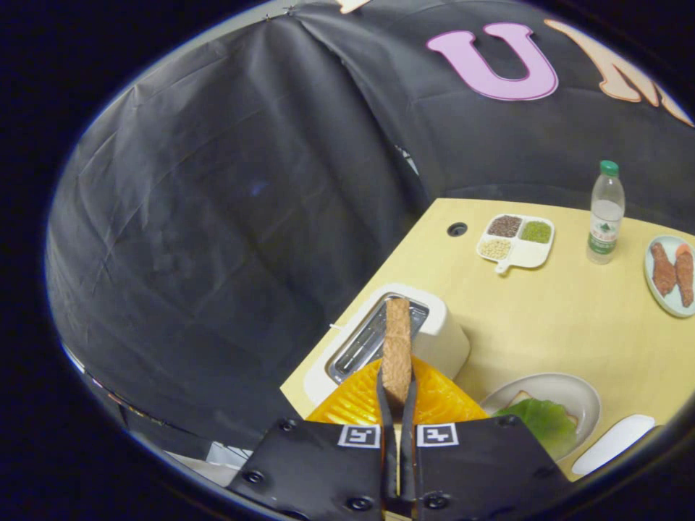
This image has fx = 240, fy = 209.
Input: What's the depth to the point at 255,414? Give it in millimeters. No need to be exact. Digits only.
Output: 768
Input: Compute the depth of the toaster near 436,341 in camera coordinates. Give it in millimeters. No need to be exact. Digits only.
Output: 222
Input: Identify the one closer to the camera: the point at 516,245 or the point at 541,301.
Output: point at 541,301
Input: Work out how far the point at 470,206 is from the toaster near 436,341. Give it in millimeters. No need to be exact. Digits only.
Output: 510
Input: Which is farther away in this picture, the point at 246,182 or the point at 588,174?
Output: point at 246,182
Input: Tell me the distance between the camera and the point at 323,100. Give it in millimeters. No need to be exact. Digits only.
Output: 576
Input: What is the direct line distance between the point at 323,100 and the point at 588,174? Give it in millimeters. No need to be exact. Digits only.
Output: 778
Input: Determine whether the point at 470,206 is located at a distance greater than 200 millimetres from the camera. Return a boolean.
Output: true
